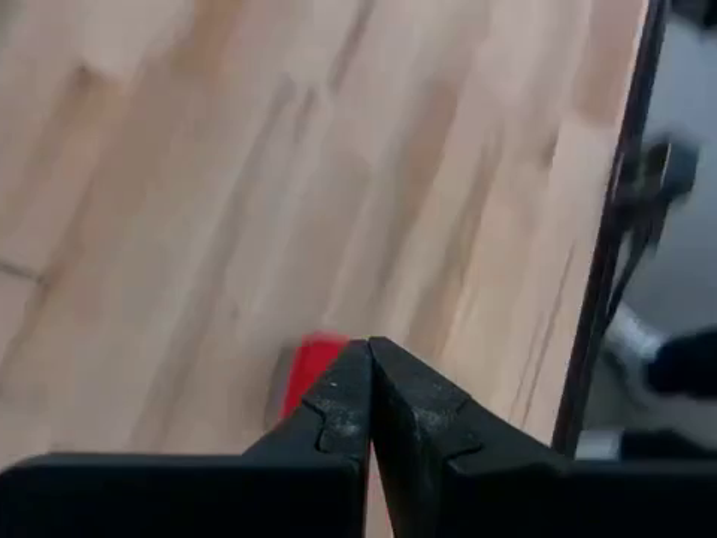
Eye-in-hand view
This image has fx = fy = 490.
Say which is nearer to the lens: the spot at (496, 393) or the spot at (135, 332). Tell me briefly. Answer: The spot at (135, 332) is closer.
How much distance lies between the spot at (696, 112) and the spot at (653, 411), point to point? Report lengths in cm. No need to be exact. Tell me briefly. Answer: Looks like 87 centimeters.
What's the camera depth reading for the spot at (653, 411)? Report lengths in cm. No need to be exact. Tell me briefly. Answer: Roughly 123 centimeters.
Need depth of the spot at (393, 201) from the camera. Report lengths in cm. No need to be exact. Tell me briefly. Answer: 35 centimeters or so.
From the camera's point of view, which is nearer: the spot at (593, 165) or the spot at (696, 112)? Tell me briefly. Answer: The spot at (593, 165), I think.
